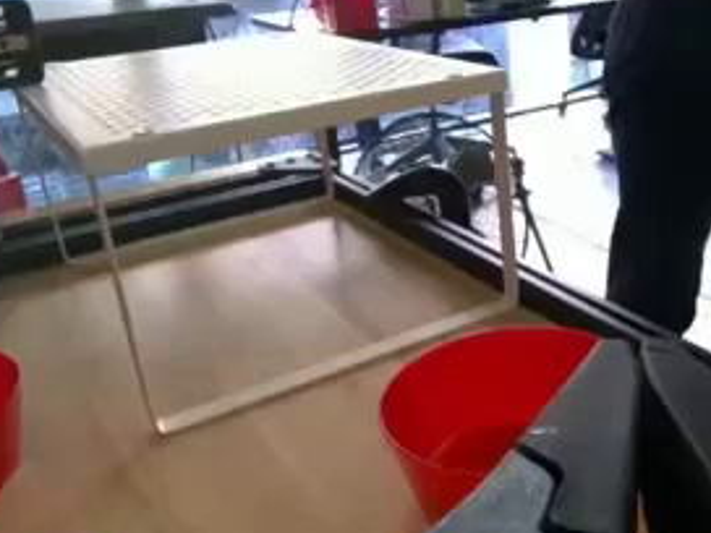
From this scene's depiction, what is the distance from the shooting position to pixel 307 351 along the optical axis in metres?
0.54

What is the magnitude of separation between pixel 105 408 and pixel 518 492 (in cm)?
47.1

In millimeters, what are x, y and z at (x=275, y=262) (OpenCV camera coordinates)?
(-56, -3, 681)

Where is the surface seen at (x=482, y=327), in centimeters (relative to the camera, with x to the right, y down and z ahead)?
(7.9, 3.8, 52.5)

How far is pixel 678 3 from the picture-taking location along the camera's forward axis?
85.8 cm

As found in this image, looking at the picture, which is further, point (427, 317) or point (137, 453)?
point (427, 317)

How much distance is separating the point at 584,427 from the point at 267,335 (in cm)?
49.2

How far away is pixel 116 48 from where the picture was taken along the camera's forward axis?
1.25 m

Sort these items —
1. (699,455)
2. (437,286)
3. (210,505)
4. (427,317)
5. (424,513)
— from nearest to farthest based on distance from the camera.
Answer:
(699,455)
(424,513)
(210,505)
(427,317)
(437,286)

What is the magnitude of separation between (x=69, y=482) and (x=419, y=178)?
37.6 cm

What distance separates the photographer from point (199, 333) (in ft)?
1.91

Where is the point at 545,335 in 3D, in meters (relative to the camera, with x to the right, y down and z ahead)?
(0.092, 0.034, 0.408)

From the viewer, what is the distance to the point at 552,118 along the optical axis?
353.2cm

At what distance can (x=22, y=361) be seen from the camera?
1.911 feet

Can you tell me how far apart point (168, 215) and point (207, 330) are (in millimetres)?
217

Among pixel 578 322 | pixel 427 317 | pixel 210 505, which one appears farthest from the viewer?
pixel 427 317

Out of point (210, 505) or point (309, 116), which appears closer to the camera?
point (210, 505)

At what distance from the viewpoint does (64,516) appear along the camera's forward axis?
0.42 metres

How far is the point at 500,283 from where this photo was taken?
569 mm

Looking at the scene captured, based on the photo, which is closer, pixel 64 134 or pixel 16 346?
pixel 64 134

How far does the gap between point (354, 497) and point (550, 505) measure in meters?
0.34

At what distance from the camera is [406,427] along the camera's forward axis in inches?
15.33

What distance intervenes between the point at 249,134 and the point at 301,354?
0.15m
